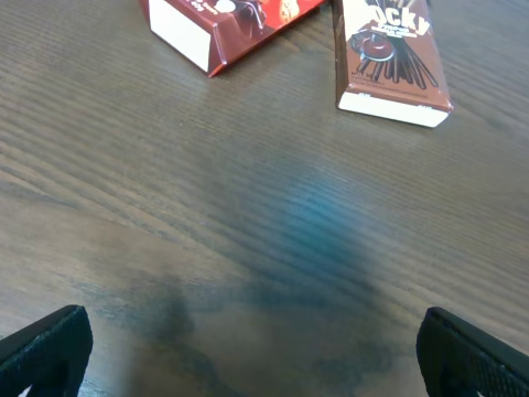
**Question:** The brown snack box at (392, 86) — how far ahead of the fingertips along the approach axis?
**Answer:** 0.177 m

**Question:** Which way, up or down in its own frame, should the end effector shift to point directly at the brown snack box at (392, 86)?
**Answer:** up

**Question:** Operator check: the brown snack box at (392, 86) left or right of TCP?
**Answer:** right

